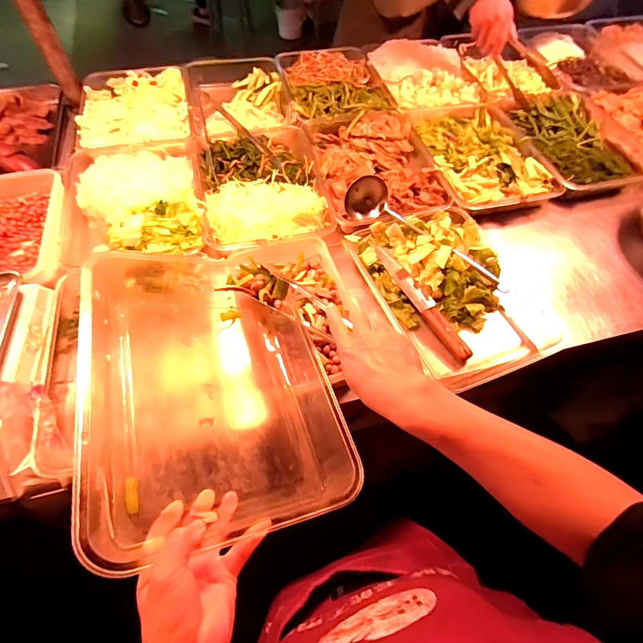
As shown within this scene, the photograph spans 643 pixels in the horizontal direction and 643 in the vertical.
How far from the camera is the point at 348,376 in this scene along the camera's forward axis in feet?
1.343

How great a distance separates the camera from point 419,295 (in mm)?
689

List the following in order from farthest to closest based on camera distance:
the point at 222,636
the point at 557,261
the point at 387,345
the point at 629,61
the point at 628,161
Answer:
the point at 629,61 → the point at 628,161 → the point at 557,261 → the point at 387,345 → the point at 222,636

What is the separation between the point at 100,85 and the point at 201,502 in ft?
3.470

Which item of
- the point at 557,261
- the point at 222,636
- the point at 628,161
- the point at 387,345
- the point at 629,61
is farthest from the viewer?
the point at 629,61

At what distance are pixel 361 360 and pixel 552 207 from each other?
26.87 inches

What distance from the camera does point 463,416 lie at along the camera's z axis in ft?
1.133

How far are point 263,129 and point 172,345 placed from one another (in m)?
0.547

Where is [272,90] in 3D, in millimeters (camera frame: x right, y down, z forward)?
(-127, -597, 991)

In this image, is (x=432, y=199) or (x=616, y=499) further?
(x=432, y=199)

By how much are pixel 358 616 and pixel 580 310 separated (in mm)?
648

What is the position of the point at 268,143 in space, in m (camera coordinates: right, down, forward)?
(-0.121, -0.401, 0.865)

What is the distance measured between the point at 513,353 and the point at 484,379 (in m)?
0.116

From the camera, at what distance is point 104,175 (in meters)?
0.779

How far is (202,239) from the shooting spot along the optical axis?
71.0 centimetres

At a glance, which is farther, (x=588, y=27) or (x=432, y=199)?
(x=588, y=27)

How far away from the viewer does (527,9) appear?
993 millimetres

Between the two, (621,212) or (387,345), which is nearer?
(387,345)

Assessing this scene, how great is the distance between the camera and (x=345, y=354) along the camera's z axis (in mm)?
415

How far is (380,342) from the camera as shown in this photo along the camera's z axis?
0.408 m

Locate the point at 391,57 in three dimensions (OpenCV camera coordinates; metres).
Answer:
(0.186, -0.697, 1.010)

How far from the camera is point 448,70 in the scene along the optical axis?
97.4 centimetres

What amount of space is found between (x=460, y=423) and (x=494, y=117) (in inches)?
34.20
